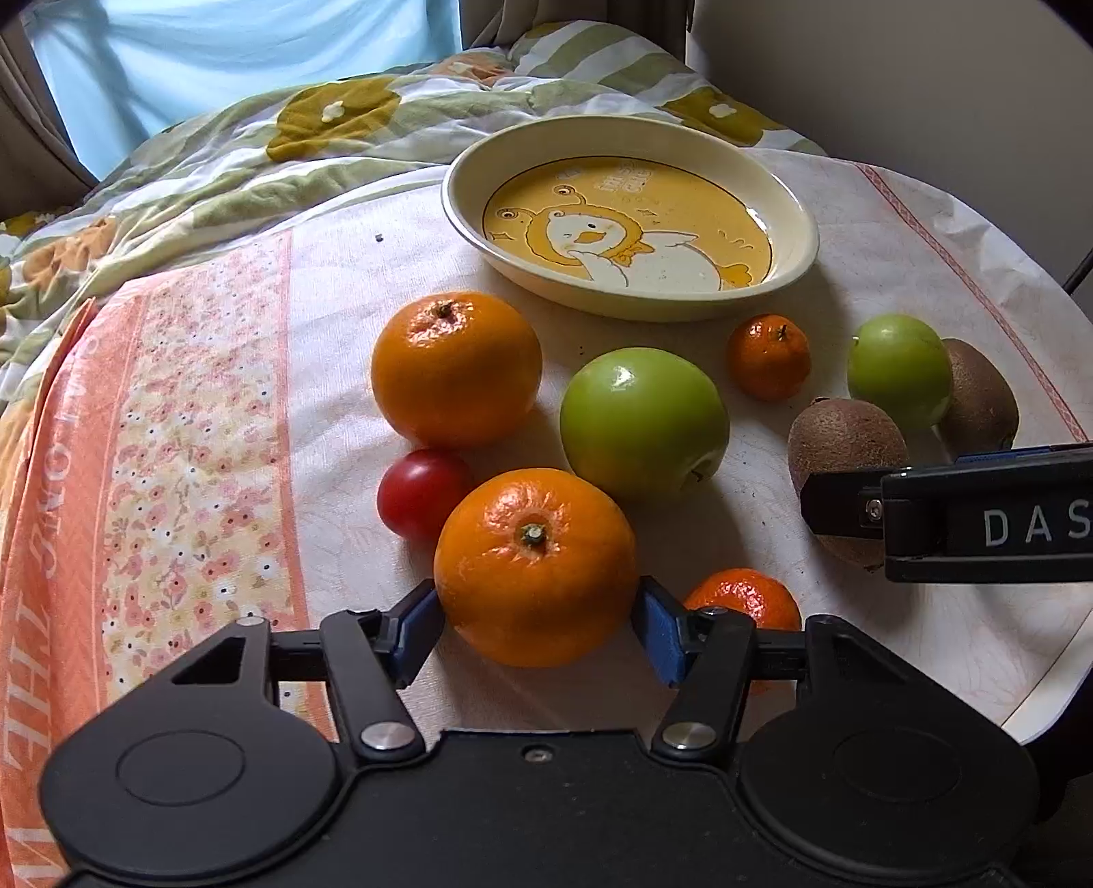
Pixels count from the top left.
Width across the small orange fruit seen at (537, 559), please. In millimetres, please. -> Around 55 mm.
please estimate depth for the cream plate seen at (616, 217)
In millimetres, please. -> Around 261 mm.
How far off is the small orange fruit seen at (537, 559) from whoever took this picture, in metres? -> Around 0.127 m.
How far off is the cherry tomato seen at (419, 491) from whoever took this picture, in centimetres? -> Around 15.9 cm.
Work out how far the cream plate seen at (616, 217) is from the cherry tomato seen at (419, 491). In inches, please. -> Around 7.8 in.
